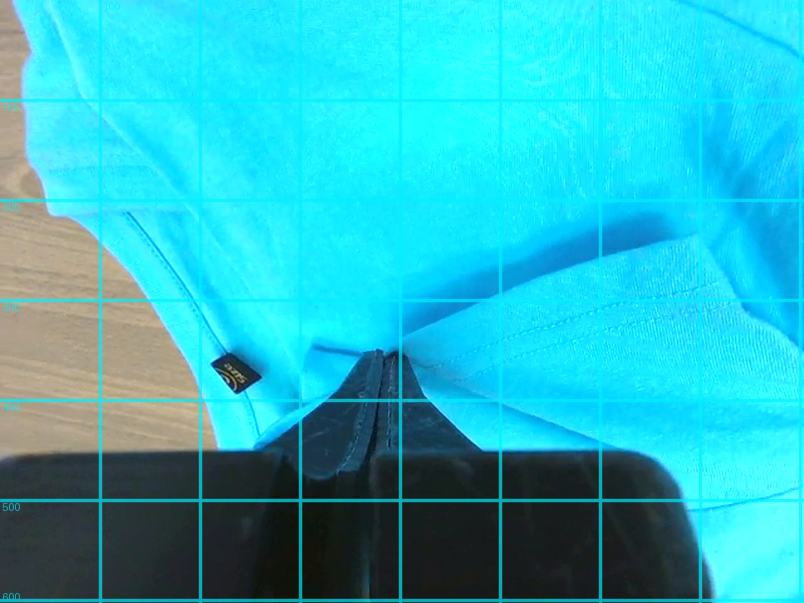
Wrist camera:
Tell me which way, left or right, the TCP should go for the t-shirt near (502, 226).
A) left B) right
B

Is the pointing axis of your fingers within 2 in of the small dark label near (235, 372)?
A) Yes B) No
B

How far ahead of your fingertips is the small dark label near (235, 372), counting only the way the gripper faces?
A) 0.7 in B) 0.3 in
A

